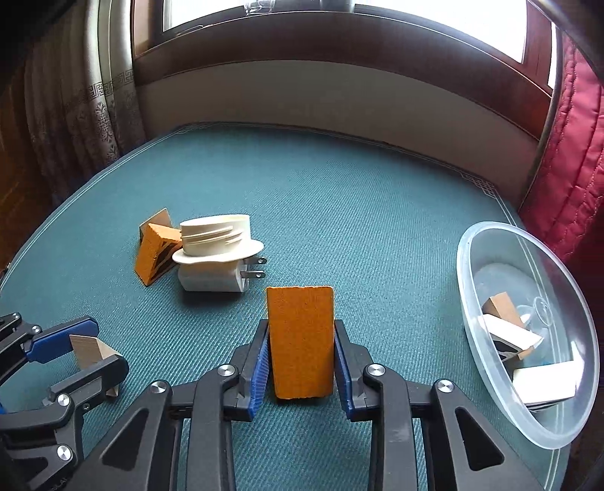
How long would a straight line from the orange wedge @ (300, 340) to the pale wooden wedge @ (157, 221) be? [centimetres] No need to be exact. 16
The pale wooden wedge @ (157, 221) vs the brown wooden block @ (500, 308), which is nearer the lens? brown wooden block
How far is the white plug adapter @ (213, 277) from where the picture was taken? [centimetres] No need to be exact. 14
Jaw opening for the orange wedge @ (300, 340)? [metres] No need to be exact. 0.03
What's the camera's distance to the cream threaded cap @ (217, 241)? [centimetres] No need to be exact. 13
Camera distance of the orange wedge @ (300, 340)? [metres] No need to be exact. 0.10
